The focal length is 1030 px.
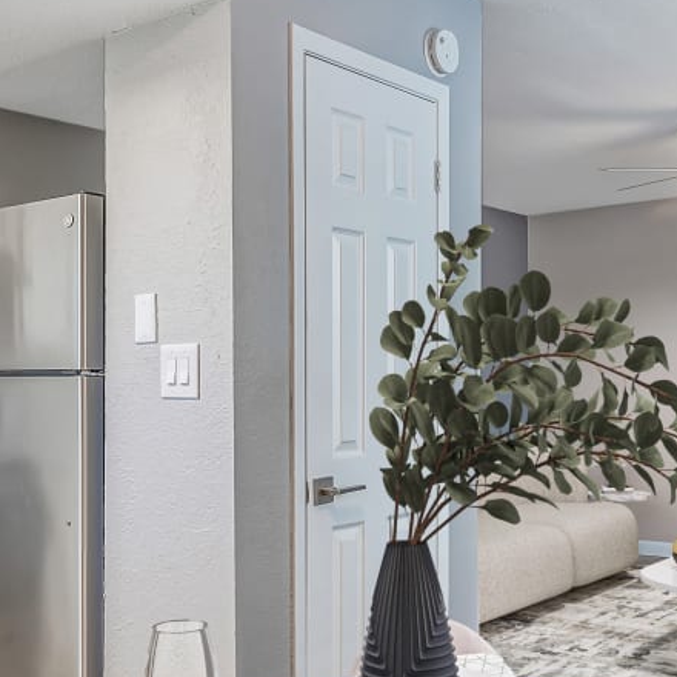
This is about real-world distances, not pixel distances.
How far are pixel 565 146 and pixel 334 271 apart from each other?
3052 mm

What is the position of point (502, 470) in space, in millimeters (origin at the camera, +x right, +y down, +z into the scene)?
(171, 137, 1060)

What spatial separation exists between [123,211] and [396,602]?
189 centimetres

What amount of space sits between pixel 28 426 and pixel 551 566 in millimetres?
3172

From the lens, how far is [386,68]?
2949 mm

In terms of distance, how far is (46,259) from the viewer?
2.96 meters

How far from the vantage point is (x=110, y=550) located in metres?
2.76

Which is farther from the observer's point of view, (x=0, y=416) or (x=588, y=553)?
(x=588, y=553)

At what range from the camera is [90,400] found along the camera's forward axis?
2800 mm

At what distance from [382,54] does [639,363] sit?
209cm

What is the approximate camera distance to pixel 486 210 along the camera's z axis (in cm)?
721

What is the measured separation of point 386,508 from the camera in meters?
2.89

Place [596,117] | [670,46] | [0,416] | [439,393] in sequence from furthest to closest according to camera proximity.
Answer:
[596,117] > [670,46] > [0,416] > [439,393]

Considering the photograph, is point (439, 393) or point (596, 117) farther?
point (596, 117)

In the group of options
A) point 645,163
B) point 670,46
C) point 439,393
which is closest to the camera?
point 439,393

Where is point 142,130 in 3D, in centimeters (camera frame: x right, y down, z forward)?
(-51, -54, 273)

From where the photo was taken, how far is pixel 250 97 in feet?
8.38

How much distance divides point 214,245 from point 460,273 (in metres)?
1.45

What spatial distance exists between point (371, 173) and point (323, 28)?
1.33 ft

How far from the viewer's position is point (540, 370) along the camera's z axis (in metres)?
1.03

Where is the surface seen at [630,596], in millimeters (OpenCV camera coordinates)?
(1616, 1429, 5598)

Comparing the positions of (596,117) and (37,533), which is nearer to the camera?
(37,533)

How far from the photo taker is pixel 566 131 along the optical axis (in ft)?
16.8
